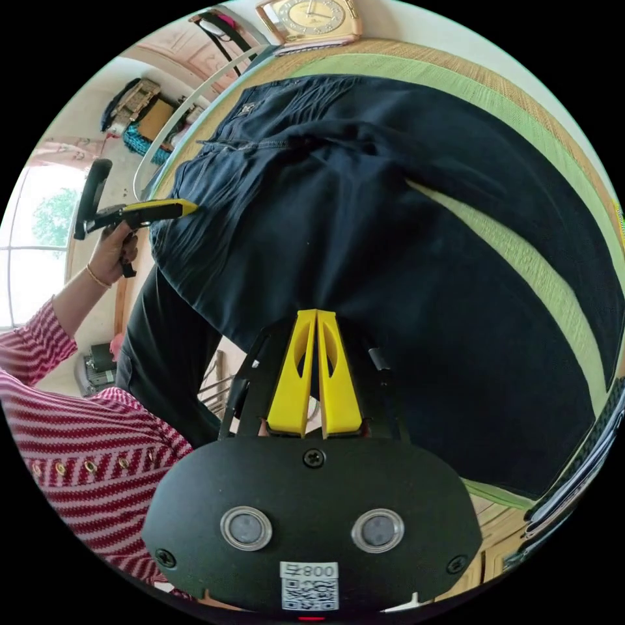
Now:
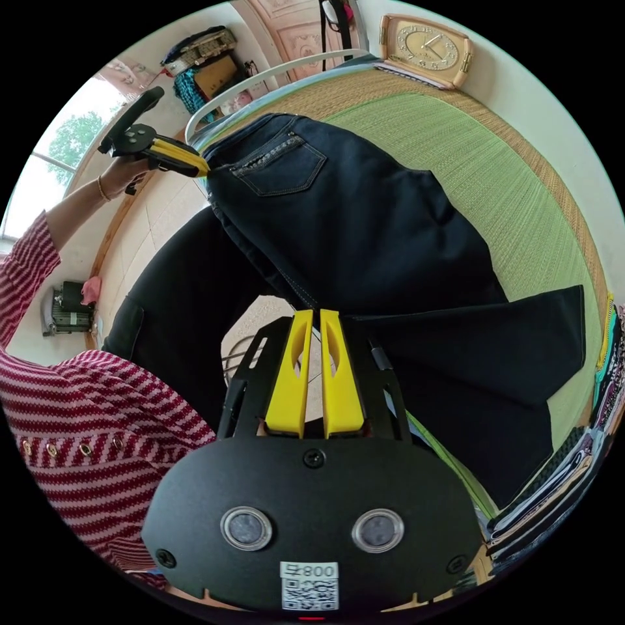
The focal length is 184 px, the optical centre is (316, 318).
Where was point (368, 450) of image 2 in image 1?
on the gripper
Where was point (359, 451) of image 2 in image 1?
on the gripper
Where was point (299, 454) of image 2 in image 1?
on the gripper
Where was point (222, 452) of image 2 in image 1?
on the gripper
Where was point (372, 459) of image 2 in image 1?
on the gripper
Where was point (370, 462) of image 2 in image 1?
on the gripper
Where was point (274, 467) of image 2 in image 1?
on the gripper
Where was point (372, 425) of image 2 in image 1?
on the gripper
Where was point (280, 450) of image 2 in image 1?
on the gripper
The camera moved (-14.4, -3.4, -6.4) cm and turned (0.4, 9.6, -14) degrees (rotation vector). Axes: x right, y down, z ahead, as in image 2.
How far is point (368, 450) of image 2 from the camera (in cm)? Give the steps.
Same point in image 1: it moves with the camera, so can't triangulate
Estimated depth ≈ 4.6 cm
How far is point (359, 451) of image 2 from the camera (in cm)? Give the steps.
Same point in image 1: it moves with the camera, so can't triangulate
Estimated depth ≈ 4.6 cm
